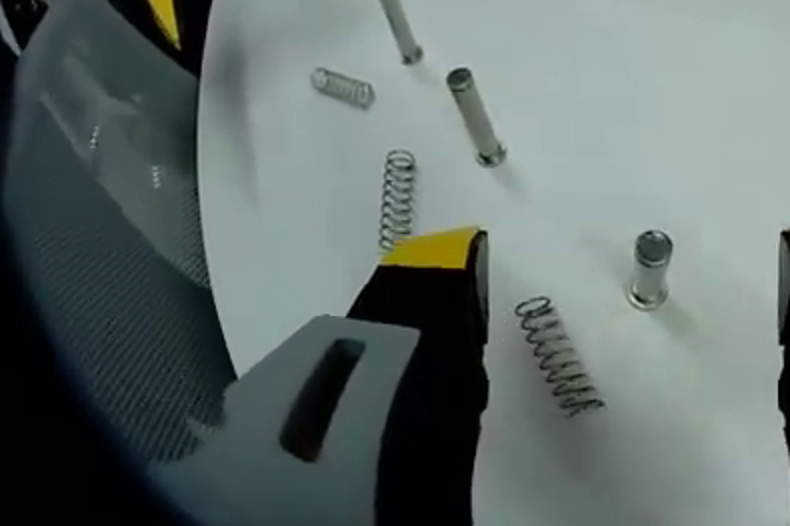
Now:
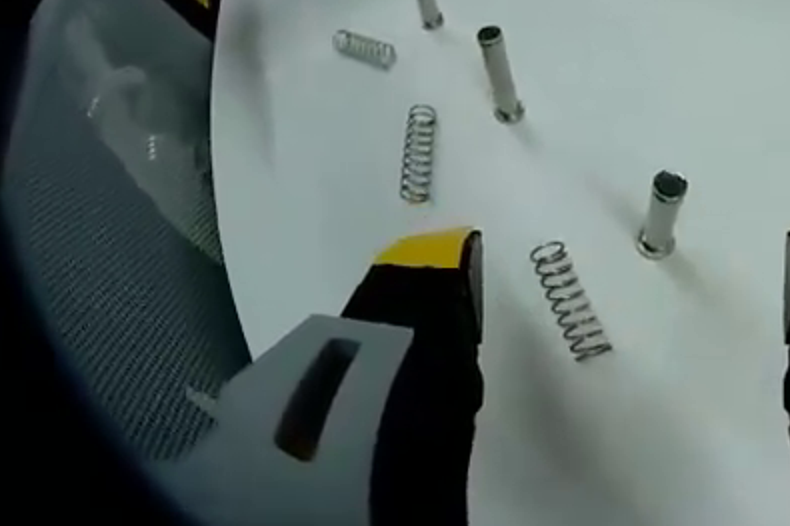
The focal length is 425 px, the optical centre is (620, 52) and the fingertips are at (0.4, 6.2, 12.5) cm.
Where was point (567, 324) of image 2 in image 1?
[556, 380]
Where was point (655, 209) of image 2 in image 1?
[641, 269]
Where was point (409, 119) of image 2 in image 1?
[387, 164]
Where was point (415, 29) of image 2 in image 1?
[394, 64]
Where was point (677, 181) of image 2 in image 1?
[661, 242]
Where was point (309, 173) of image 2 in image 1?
[291, 218]
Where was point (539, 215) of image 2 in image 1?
[524, 263]
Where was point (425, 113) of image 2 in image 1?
[403, 158]
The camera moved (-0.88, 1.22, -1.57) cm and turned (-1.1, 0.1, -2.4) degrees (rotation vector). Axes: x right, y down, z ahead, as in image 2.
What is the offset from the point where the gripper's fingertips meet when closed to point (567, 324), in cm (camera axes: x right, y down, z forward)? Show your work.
Same point in image 1: (556, 380)
Lens distortion: too large to triangulate
Depth: about 14.5 cm
Right of the camera: about -2.2 cm
Down from the camera: about 11.0 cm
From the fingertips = (right, down, depth) - fingertips = (-2.2, 11.0, 14.5) - (0.4, 6.2, 12.5) = (-2.6, 4.8, 2.0) cm
If I closed now, would that point be between the fingertips? no
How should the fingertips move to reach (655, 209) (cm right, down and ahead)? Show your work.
Same point in image 1: (641, 269)
Lens distortion: too large to triangulate
Depth: about 14.3 cm
Right of the camera: about 1.2 cm
Down from the camera: about 5.5 cm
From the fingertips = (right, down, depth) - fingertips = (1.2, 5.5, 14.3) - (0.4, 6.2, 12.5) = (0.8, -0.7, 1.8) cm
If I closed now, would that point be between the fingertips? no
